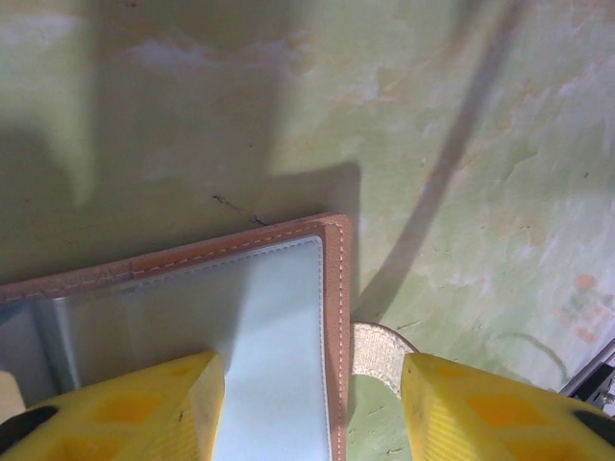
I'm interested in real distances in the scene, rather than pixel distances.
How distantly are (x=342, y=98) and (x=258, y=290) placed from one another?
0.180 feet

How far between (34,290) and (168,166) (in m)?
0.034

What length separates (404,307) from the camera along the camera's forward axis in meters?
0.146

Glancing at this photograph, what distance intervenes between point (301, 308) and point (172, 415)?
47 mm

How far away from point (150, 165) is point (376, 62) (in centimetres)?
6.6

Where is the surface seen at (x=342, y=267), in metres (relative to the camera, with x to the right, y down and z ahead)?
(0.010, 0.011, 0.110)

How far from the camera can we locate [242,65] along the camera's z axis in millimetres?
82

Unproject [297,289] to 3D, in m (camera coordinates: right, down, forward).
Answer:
(-0.003, 0.016, 0.102)

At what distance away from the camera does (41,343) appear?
0.227 ft

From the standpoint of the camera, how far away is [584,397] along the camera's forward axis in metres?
0.357

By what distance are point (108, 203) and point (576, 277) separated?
0.954ft

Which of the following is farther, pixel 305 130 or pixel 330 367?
pixel 330 367

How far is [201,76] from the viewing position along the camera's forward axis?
3.07 inches

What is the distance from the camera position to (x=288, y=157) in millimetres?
96

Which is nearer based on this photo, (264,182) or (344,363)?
(264,182)

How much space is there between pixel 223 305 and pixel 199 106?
46 mm

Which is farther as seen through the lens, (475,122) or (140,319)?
(475,122)

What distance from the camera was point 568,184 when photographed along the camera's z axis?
20.4 centimetres

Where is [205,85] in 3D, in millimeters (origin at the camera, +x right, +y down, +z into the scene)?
(-22, -30, 79)

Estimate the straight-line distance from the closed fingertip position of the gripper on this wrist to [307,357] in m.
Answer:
0.018

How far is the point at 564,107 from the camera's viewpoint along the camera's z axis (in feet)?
0.575

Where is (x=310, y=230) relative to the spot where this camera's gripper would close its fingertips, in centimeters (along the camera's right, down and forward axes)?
(0.0, -3.0, 0.5)

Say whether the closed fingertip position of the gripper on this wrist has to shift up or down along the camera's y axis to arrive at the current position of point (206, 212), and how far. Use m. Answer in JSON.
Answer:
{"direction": "up", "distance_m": 0.034}

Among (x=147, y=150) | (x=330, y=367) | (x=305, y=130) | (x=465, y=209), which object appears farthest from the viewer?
(x=465, y=209)

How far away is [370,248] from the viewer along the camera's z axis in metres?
0.124

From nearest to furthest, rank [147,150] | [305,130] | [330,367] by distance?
[147,150] < [305,130] < [330,367]

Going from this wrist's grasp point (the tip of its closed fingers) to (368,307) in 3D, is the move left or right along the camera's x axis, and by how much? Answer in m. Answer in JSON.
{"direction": "right", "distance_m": 0.020}
